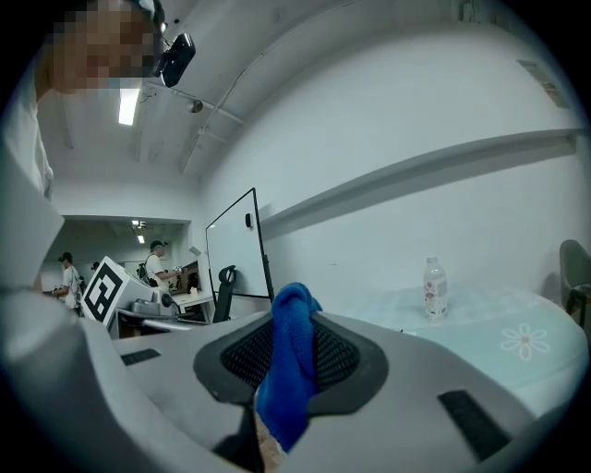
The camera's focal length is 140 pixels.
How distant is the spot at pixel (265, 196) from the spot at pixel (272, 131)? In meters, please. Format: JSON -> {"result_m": 0.703}
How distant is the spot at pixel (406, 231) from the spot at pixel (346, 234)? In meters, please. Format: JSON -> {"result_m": 0.394}
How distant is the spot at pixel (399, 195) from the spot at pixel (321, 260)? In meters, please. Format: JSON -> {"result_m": 0.713}
